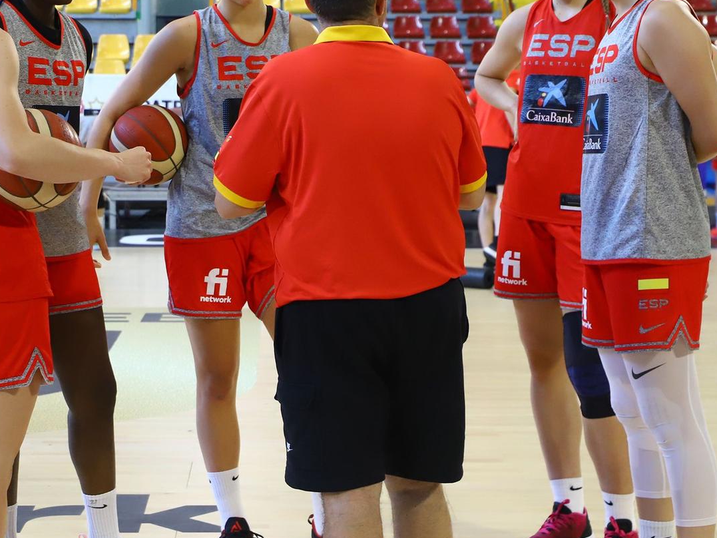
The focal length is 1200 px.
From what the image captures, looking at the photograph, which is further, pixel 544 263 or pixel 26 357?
pixel 544 263

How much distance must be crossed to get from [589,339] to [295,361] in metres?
0.77

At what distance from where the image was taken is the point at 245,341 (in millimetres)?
5840

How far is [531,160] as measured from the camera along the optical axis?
9.94 feet

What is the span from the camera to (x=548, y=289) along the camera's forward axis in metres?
3.04

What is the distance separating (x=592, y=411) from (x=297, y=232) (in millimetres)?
1162

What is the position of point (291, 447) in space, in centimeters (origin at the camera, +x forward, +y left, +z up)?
(215, 12, -32)

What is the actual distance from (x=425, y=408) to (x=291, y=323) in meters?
0.28

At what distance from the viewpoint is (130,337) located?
19.2ft

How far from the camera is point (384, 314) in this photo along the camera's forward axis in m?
2.09

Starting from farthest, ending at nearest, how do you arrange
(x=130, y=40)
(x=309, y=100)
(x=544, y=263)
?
1. (x=130, y=40)
2. (x=544, y=263)
3. (x=309, y=100)

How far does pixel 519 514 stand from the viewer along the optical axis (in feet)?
11.3

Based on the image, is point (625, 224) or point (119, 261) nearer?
point (625, 224)

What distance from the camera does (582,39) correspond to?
2.98 meters

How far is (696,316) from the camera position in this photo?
8.29 ft

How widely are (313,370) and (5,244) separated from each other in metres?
0.62

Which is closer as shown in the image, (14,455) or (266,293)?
(14,455)

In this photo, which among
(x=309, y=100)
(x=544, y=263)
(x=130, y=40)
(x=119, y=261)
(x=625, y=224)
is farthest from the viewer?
(x=130, y=40)

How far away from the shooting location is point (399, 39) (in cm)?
1439

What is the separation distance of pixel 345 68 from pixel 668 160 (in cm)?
77

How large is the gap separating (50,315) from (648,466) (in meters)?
1.36

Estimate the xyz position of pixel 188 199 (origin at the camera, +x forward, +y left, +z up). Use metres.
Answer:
(2.97, 0.42, 0.17)

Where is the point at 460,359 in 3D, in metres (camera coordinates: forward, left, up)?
(2.19, -0.18, -0.16)
